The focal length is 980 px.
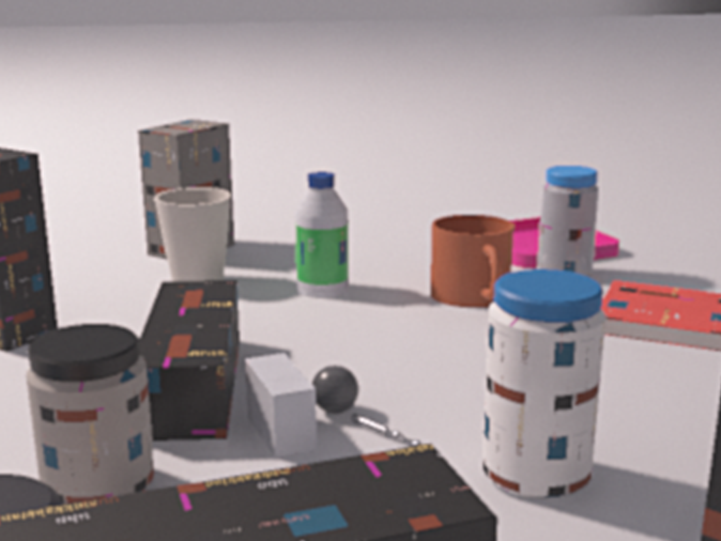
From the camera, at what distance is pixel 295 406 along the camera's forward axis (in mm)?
722

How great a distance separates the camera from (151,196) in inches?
46.78

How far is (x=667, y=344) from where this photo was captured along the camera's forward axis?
94.2cm

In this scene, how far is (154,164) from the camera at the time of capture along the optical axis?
1.17m

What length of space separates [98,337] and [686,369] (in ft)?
1.71

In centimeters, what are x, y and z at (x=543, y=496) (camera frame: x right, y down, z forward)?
(12.5, 15.4, 66.9)

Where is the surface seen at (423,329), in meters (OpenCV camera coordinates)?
(0.062, 0.059, 0.980)

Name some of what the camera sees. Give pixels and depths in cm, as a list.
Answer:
- bottle [322,239]: 104.8 cm
- jar [91,412]: 63.1 cm

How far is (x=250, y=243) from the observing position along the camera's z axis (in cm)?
127.2

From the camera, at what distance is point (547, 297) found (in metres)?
0.64

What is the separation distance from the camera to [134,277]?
1.14 metres

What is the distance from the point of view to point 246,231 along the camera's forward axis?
1.32 metres

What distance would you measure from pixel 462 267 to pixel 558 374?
0.39 metres
